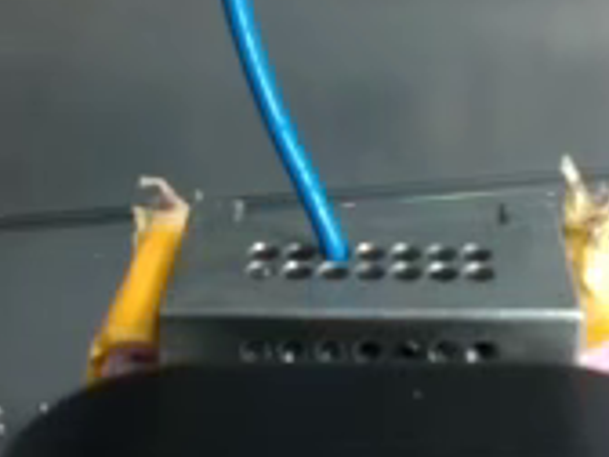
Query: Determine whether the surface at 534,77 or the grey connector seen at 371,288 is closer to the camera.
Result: The grey connector seen at 371,288.
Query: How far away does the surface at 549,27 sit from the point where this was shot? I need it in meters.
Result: 0.255 m.
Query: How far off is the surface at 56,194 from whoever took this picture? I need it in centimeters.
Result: 29.7 cm.
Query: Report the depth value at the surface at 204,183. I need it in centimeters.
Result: 28.0 cm.
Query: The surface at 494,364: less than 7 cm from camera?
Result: No.
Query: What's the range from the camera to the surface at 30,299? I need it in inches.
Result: 12.0 in.
